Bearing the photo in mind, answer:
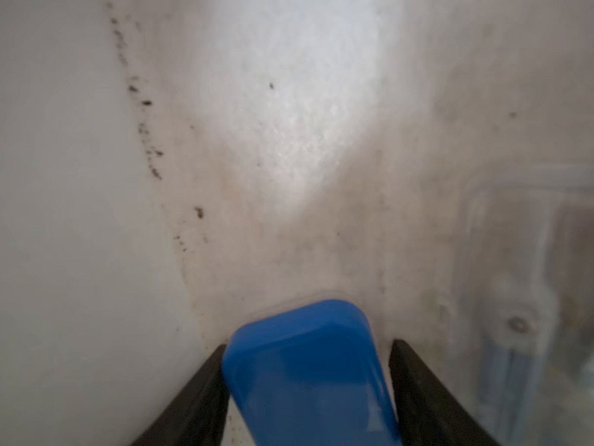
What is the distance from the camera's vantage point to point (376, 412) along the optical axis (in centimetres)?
8.9

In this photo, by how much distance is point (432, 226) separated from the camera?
8.7 centimetres

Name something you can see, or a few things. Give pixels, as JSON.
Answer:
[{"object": "canvas bag", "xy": [62, 193]}]

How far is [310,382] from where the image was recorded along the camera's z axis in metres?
0.086

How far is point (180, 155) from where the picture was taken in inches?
3.33

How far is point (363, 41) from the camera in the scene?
7.0cm

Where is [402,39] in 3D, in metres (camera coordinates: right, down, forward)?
(0.030, -0.048, 0.069)

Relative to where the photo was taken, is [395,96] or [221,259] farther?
[221,259]

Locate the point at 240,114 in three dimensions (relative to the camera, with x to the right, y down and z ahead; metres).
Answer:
(-0.018, -0.032, 0.079)

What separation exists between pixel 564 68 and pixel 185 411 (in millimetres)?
135

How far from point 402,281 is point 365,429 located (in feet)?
0.170

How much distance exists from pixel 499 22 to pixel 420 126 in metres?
0.030

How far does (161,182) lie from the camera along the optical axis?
8.8 centimetres

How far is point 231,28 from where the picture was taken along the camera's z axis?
0.072 meters

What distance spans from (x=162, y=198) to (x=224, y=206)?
0.073 feet

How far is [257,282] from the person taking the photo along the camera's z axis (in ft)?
0.313
